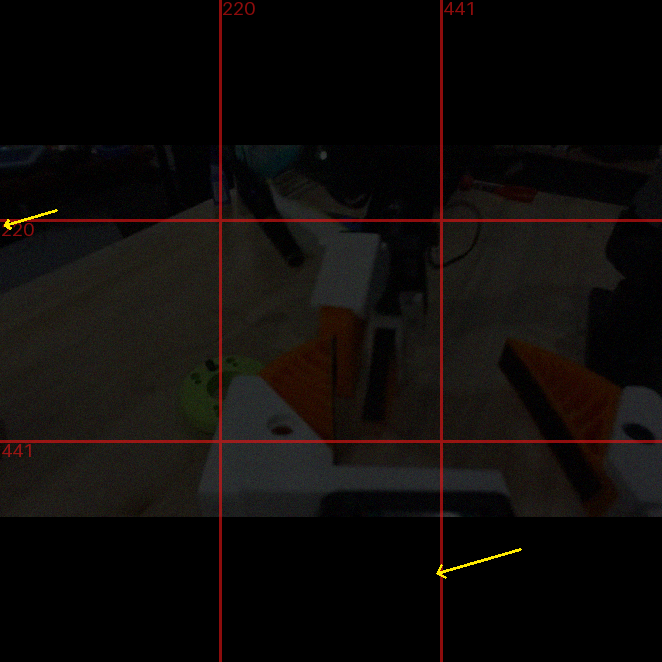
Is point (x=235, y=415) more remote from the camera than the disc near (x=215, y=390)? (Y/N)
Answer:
N
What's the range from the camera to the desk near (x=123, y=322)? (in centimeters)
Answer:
47.2 centimeters
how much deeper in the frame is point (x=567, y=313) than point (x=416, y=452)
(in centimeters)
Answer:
16.0 centimeters
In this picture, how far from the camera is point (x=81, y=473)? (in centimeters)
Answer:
31.7 centimeters
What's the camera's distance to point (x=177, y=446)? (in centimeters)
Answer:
33.8 centimeters
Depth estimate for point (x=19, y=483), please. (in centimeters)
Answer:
31.0 centimeters
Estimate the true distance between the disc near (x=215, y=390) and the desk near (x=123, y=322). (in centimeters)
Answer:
18.4 centimeters
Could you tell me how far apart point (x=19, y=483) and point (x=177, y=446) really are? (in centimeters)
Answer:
12.4 centimeters
